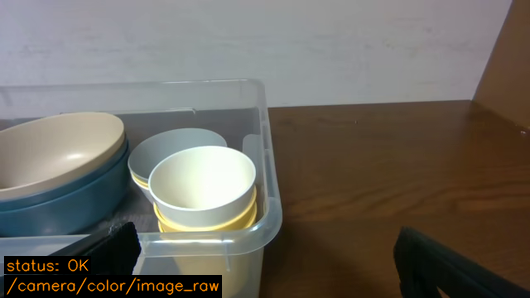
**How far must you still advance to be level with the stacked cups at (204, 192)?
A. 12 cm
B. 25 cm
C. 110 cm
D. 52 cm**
A

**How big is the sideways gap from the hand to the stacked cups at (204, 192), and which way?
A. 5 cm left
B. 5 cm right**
A

